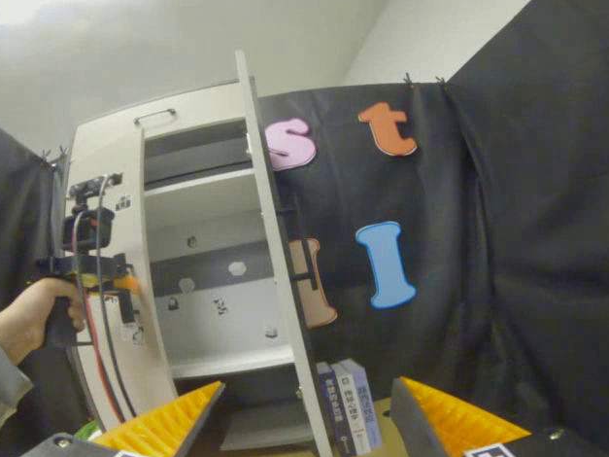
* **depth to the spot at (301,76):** 2602 mm
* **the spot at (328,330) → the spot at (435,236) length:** 519 mm
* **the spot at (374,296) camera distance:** 998 mm
